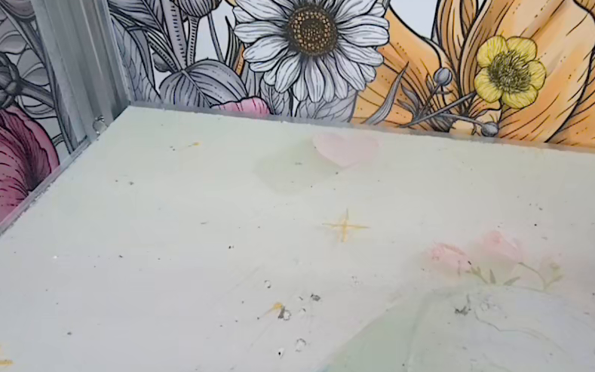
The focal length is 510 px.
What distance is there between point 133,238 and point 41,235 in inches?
2.14

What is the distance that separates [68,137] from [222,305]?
283mm

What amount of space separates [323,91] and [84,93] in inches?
8.11

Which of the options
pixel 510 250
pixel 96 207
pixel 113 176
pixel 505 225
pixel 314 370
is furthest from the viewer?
pixel 113 176

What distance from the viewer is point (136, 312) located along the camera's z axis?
27.6 cm

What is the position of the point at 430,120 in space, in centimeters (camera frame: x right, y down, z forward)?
(12.3, -5.4, 45.6)

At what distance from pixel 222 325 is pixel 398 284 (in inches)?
3.88

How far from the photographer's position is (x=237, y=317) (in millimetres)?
270

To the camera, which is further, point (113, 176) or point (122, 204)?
point (113, 176)

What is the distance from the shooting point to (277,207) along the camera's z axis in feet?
1.135

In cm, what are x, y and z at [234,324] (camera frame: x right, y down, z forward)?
(-3.1, 6.8, 26.5)

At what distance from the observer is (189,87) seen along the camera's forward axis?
1.635 ft

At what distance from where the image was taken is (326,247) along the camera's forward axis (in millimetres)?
311

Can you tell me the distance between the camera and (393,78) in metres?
0.445

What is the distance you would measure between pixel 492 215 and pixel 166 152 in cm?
24.3

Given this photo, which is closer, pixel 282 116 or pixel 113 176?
pixel 113 176

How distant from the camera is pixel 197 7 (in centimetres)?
45.9

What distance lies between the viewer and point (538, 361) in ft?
0.762

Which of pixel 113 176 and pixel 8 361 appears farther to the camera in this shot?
pixel 113 176

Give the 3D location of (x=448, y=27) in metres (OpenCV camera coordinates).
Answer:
(0.124, -0.118, 0.412)

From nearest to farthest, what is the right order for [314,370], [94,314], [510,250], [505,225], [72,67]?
[314,370] < [94,314] < [510,250] < [505,225] < [72,67]

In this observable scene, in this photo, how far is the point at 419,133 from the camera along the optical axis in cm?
46.0

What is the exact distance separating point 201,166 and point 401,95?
0.183 metres
